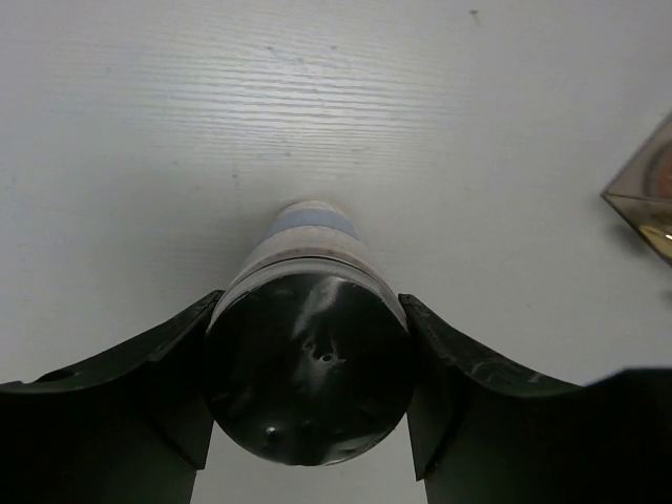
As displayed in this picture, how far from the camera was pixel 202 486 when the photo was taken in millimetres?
303

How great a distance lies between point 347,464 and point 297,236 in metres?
0.243

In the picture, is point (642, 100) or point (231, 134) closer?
point (231, 134)

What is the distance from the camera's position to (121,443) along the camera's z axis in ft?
0.232

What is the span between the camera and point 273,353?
0.101 meters

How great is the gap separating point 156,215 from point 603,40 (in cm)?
30.3

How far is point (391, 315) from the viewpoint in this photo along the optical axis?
0.104m

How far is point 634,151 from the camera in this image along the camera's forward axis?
11.18 inches

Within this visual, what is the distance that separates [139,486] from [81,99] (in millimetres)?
225

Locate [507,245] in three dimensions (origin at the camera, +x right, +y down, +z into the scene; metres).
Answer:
(0.126, -0.008, 0.288)

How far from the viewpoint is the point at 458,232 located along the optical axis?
0.281 metres

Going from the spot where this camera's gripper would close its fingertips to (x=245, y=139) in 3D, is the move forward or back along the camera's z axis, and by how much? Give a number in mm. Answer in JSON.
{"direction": "forward", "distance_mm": 98}

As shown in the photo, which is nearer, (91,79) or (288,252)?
(288,252)

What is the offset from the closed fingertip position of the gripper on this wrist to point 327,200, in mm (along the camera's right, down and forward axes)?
(5, -52, 114)

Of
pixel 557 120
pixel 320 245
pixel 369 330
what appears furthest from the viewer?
pixel 557 120

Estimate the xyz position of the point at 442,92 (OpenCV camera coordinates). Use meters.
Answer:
(0.071, -0.102, 0.256)

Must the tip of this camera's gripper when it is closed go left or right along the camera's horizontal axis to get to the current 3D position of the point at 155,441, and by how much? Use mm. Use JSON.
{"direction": "left", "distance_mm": 30}

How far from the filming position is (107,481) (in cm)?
7.0

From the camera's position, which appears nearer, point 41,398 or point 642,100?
point 41,398

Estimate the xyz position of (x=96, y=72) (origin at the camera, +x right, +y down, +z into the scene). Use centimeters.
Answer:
(-12.9, -10.2, 22.7)

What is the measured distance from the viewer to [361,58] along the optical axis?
0.245 m

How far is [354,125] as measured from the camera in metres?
0.254

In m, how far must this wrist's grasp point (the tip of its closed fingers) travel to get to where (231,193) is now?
0.130

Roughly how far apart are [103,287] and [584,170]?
0.329 m

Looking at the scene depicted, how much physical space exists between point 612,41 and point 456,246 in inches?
6.44

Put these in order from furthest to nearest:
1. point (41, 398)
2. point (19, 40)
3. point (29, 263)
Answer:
point (29, 263), point (19, 40), point (41, 398)

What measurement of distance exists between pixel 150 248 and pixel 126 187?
0.128ft
